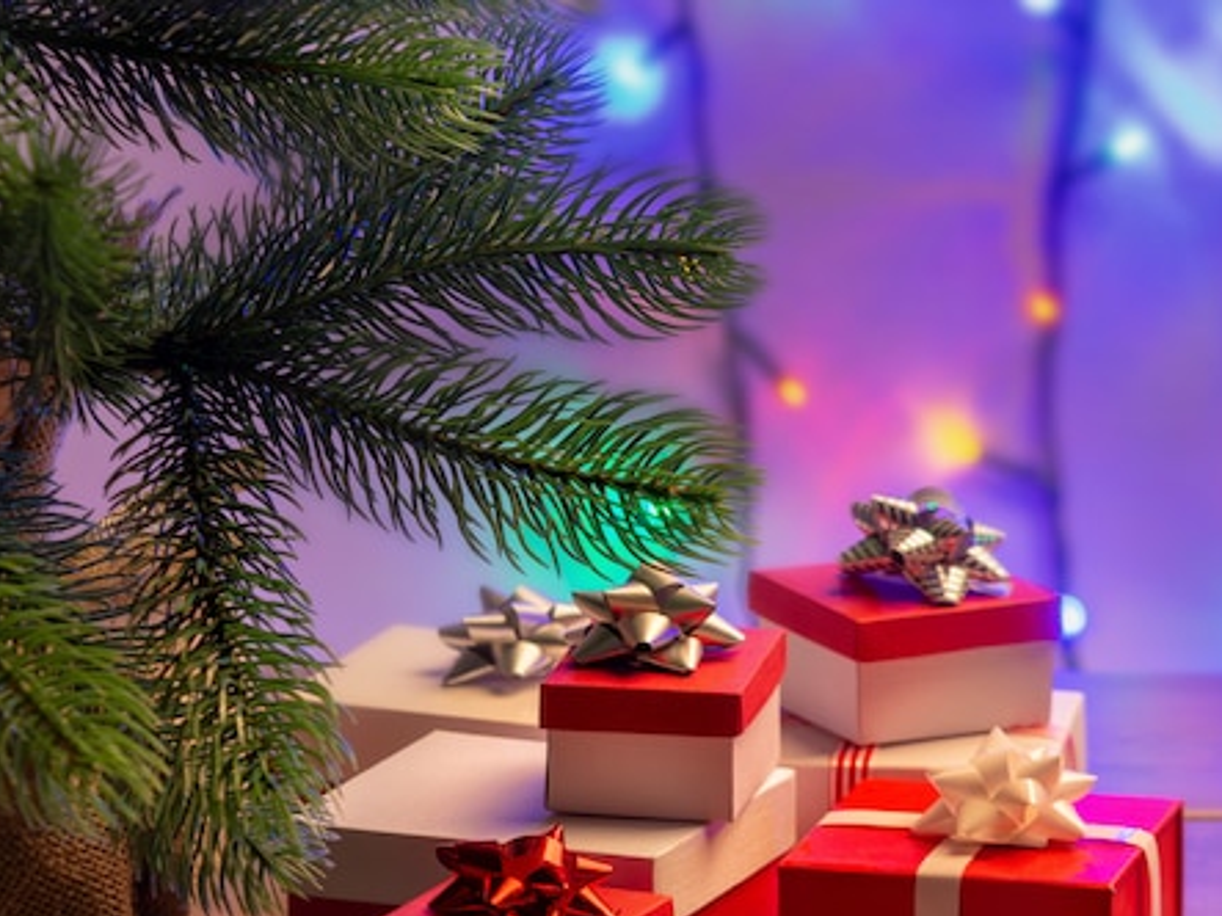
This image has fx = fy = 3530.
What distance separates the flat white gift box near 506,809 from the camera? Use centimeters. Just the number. 142
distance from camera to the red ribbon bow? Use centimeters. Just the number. 129
